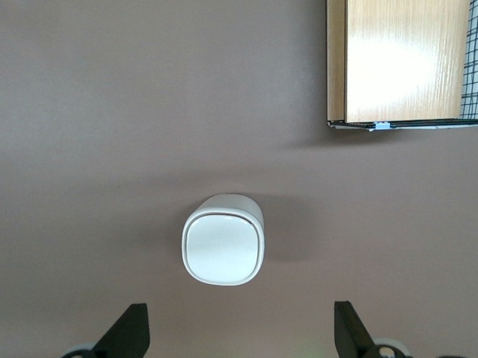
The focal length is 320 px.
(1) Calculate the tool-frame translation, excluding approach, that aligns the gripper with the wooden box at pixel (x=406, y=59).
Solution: 0.204 meters right, 0.198 meters up
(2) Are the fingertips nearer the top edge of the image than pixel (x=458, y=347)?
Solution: Yes
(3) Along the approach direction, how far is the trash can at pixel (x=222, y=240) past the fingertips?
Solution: Approximately 0.341 meters
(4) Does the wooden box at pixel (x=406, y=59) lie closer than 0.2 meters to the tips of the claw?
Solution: No
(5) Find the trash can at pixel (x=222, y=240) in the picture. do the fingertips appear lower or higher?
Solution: Lower
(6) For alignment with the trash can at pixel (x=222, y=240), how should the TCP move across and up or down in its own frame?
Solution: 0.058 meters left, 0.069 meters down
